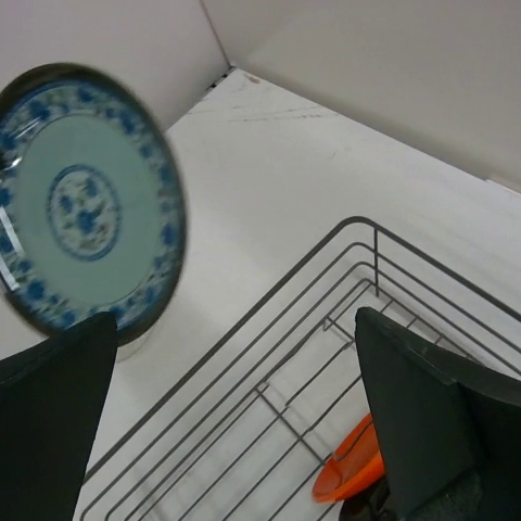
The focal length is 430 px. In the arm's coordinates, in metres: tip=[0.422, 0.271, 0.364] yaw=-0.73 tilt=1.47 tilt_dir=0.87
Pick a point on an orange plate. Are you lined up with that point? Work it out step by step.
Orange plate: pixel (337, 477)
Spot straight below the gripper: (338, 457)
Error right in the picture: about 0.000 m
Error up in the picture: about -0.019 m
Picture right, in the arm's axes = (cos(yaw), sin(yaw)) = (cos(-0.73), sin(-0.73)) = (0.745, -0.667)
Picture up, in the arm's axes = (-sin(yaw), cos(yaw)) = (0.667, 0.745)
Move = error right * picture right + error up * picture up = 0.000 * (0.745, -0.667) + (-0.019) * (0.667, 0.745) = (-0.013, -0.014) m
Goal = tip + move = (0.422, 0.271) + (-0.013, -0.014) = (0.409, 0.257) m
Distance to move = sqrt((-0.013)^2 + (-0.014)^2) = 0.019 m
Lined up (within 0.02 m)? 0.019 < 0.02, so yes
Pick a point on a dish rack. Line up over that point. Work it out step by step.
Dish rack: pixel (234, 444)
Spot straight below the gripper: (338, 457)
Error right in the picture: about -0.113 m
Error up in the picture: about 0.025 m
Picture right, in the arm's axes = (cos(yaw), sin(yaw)) = (cos(-0.73), sin(-0.73)) = (0.745, -0.667)
Picture up, in the arm's axes = (-sin(yaw), cos(yaw)) = (0.667, 0.745)
Move = error right * picture right + error up * picture up = -0.113 * (0.745, -0.667) + 0.025 * (0.667, 0.745) = (-0.068, 0.094) m
Goal = tip + move = (0.422, 0.271) + (-0.068, 0.094) = (0.354, 0.365) m
Distance to move = sqrt((-0.068)^2 + 0.094^2) = 0.116 m
Already lined up (within 0.02 m)? 0.116 >= 0.02, so no
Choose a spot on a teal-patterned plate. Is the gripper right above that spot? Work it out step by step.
Teal-patterned plate: pixel (80, 219)
Spot straight below the gripper: (338, 457)
Error right in the picture: about -0.101 m
Error up in the picture: about 0.087 m
Picture right, in the arm's axes = (cos(yaw), sin(yaw)) = (cos(-0.73), sin(-0.73)) = (0.745, -0.667)
Picture up, in the arm's axes = (-sin(yaw), cos(yaw)) = (0.667, 0.745)
Move = error right * picture right + error up * picture up = -0.101 * (0.745, -0.667) + 0.087 * (0.667, 0.745) = (-0.017, 0.132) m
Goal = tip + move = (0.422, 0.271) + (-0.017, 0.132) = (0.405, 0.403) m
Distance to move = sqrt((-0.017)^2 + 0.132^2) = 0.133 m
Lined up (within 0.02 m)? 0.133 >= 0.02, so no
